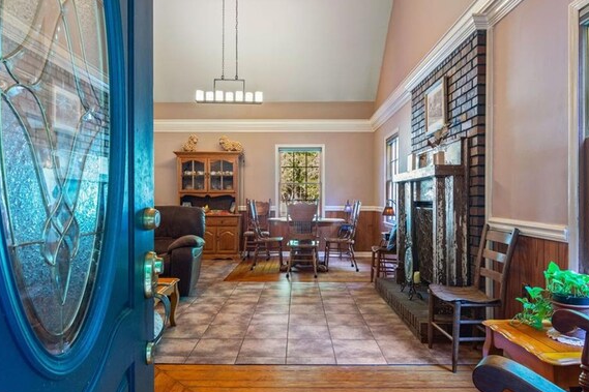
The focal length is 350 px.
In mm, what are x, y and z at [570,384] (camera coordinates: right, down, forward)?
(1099, 750, 1404)

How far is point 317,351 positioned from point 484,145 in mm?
2068

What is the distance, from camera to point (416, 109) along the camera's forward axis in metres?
4.29

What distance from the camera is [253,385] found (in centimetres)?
215

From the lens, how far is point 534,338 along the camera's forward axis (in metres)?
1.61

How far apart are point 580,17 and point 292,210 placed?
12.3 ft

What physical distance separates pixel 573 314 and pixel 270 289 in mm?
3529

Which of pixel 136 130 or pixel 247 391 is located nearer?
pixel 136 130

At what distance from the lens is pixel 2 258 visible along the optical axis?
1.45 ft

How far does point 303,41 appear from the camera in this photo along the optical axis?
21.3 feet

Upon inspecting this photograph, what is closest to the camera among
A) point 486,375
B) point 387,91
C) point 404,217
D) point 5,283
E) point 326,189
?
point 5,283

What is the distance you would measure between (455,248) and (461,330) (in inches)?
25.8

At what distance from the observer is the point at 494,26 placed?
9.14 feet

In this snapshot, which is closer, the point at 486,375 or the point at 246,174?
the point at 486,375

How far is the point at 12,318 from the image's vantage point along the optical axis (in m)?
0.45

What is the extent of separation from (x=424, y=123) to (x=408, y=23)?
1.84 m

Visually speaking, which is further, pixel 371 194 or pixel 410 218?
pixel 371 194

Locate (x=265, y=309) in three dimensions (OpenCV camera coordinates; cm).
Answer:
(-30, 119, 363)

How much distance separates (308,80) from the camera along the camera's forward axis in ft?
23.1

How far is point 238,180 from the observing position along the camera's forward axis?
282 inches

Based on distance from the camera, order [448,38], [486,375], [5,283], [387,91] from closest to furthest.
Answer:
[5,283], [486,375], [448,38], [387,91]

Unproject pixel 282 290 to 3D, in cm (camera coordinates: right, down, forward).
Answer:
(-16, 119, 440)

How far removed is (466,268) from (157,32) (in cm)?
620
